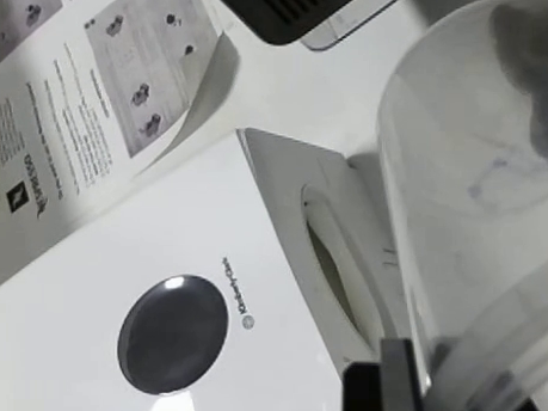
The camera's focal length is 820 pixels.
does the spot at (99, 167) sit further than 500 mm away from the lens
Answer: yes
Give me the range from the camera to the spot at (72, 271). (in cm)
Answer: around 56.1 cm
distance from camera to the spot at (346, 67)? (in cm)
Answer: around 66.4 cm
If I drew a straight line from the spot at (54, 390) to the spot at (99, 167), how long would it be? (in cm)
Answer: around 28.0 cm
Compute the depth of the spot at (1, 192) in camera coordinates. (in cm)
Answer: around 82.2 cm
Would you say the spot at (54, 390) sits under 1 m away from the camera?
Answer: yes
